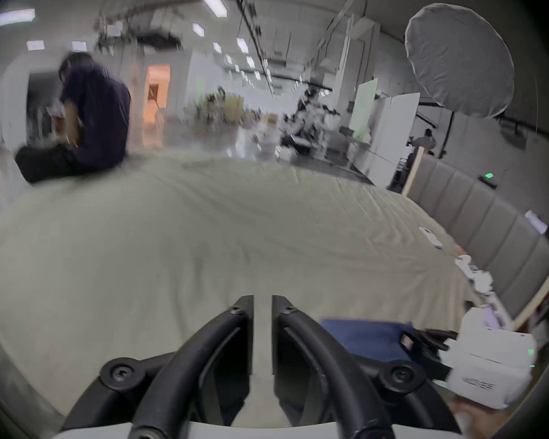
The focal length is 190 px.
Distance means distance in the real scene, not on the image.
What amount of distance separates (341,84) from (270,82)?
2.603 meters

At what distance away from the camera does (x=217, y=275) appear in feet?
0.981

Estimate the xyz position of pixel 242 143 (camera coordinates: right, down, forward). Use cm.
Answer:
(-70.4, -170.7, 397.8)

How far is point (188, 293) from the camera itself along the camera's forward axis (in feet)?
0.827

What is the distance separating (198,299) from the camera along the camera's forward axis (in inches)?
9.78

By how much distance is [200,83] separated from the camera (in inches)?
205.56

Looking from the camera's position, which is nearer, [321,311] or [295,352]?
[295,352]

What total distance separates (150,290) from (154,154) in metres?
0.812

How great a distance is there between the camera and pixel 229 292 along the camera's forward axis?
10.87 inches

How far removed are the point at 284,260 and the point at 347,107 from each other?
20.236 ft

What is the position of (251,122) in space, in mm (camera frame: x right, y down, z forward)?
(-786, -3477, 6125)

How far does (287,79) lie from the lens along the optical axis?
565.4cm

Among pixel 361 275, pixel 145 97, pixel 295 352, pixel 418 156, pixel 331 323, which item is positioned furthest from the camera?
pixel 145 97

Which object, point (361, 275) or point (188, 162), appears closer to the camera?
point (361, 275)

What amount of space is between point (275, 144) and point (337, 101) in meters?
2.570

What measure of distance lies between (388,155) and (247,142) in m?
3.068

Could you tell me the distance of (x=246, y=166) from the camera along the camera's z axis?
2.854 feet

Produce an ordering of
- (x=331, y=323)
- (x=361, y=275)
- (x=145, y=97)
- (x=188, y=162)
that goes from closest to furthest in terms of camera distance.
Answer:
(x=331, y=323)
(x=361, y=275)
(x=188, y=162)
(x=145, y=97)

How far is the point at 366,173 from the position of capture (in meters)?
3.540

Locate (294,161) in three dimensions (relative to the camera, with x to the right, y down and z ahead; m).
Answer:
(0.369, -1.048, 3.289)

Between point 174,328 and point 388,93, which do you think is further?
point 388,93

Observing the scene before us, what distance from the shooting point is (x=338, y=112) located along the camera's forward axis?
494.5 centimetres

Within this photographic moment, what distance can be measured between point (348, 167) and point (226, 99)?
186.81 inches
